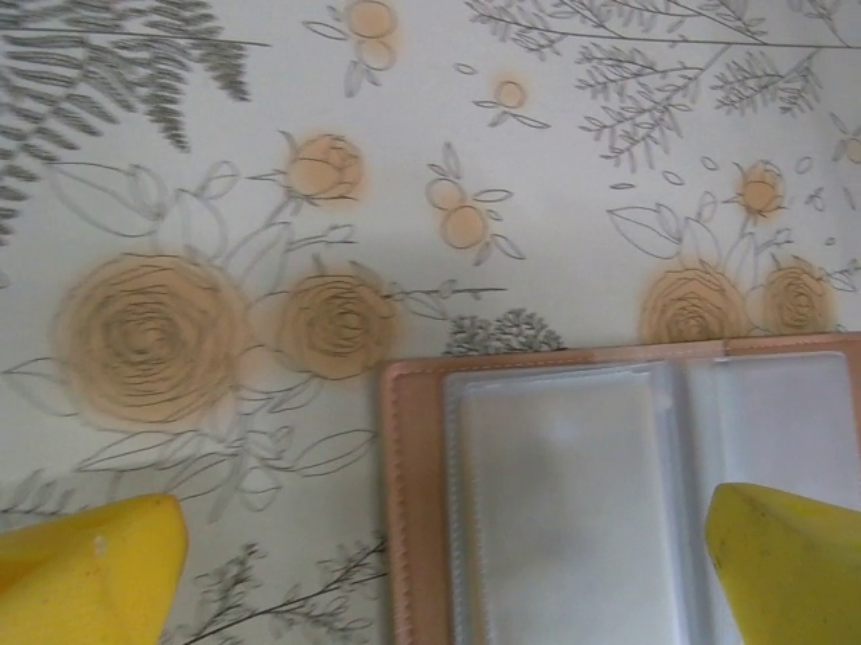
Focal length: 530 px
The distance from the fingertips to the card holder at (415, 511) is 3.4 cm.
